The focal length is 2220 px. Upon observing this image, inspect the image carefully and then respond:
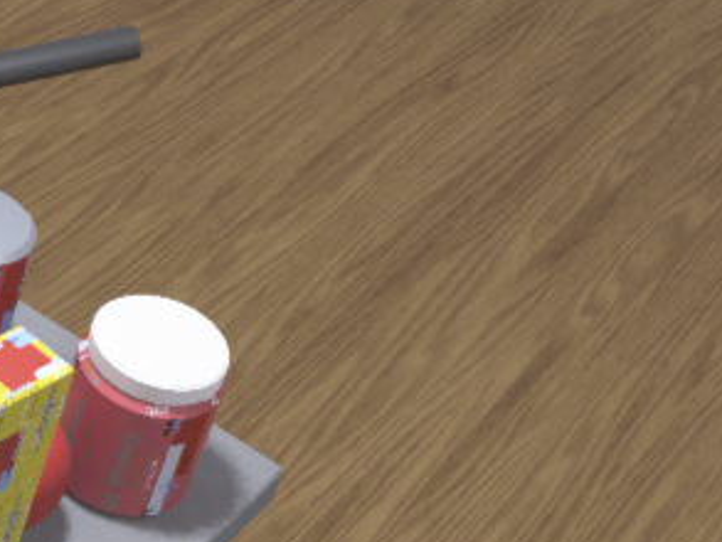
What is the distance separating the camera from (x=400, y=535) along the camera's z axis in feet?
7.541

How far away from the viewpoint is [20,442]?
105.7cm

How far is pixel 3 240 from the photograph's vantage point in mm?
1220

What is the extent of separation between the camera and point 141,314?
122.5 centimetres

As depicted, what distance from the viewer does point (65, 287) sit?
8.009 ft

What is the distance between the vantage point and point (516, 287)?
2.729 metres

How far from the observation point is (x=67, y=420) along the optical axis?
1221mm

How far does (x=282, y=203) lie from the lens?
8.892 feet
